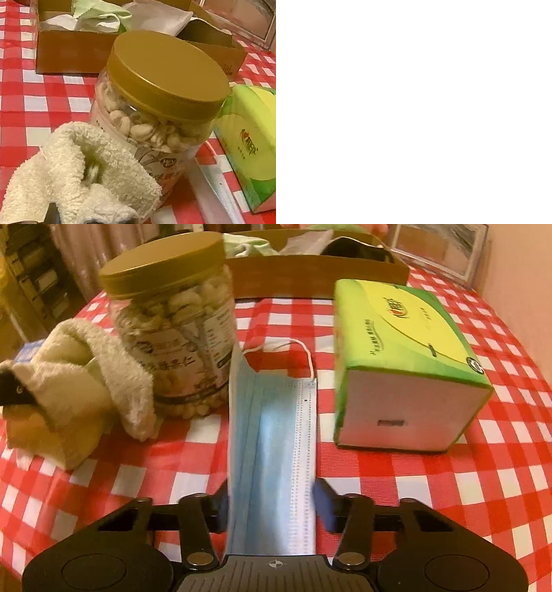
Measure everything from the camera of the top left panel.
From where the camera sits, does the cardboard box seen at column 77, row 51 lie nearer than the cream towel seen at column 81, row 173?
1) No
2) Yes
1
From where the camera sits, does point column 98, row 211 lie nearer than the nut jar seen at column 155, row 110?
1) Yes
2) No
1
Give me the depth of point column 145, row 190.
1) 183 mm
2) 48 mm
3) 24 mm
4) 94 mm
1
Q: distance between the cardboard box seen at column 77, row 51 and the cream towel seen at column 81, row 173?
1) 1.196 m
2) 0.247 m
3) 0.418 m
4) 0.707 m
2
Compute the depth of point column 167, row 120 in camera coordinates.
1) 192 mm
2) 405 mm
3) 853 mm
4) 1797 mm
1
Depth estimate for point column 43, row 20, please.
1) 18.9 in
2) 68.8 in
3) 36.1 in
1
